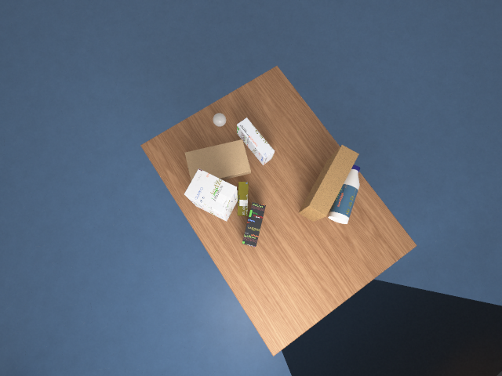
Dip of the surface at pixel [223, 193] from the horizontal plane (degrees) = 0
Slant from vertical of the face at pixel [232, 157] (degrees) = 90
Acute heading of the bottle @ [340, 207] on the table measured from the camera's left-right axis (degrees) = 68
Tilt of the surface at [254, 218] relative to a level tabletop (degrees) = 0
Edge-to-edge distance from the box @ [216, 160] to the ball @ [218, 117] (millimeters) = 63
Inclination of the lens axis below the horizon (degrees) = 77
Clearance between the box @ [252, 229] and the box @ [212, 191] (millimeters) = 46
